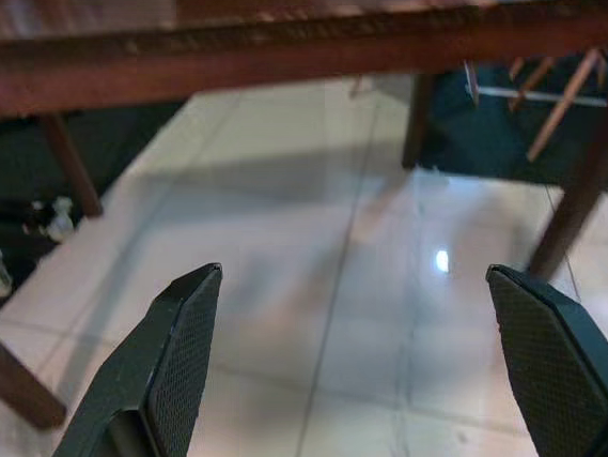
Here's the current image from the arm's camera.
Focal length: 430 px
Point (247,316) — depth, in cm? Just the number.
94.2
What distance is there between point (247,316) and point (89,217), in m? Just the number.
0.577
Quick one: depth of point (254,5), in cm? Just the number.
36.4
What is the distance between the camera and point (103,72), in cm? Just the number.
36.9
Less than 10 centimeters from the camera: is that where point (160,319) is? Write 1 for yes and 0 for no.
1
